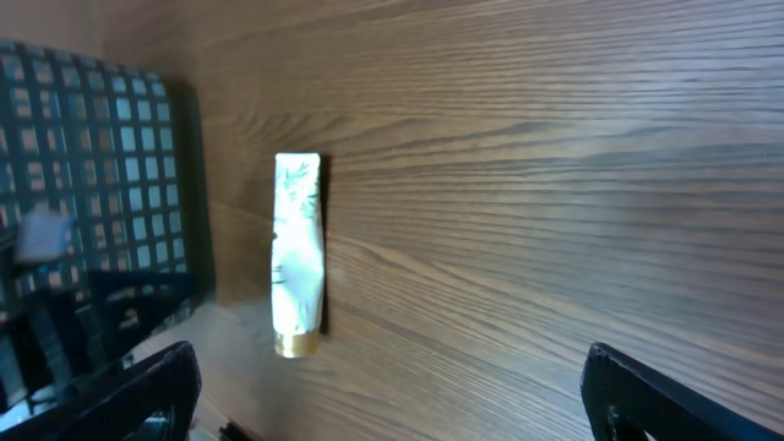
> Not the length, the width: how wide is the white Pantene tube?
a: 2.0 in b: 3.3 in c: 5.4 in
a
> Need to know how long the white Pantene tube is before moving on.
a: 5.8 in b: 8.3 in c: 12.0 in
b
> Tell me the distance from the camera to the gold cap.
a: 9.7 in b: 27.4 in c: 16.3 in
c
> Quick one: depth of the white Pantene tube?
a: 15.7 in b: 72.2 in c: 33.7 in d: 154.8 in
a
